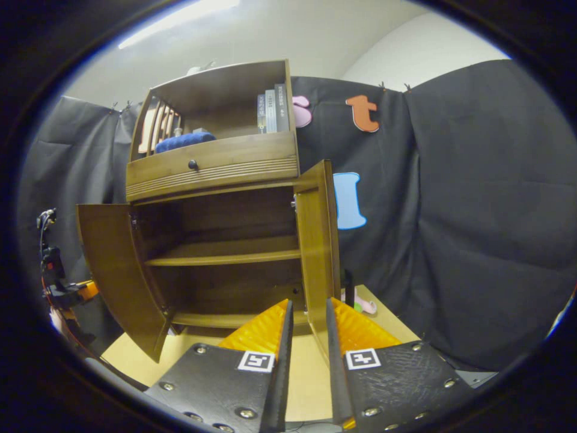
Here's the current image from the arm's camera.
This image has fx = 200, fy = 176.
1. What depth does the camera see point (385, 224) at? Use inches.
35.2 inches
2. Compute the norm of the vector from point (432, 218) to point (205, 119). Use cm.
131.6 centimeters
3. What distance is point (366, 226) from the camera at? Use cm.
89.3 centimeters
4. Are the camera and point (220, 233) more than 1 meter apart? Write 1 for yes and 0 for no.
0
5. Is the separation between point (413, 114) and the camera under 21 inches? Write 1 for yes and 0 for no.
0
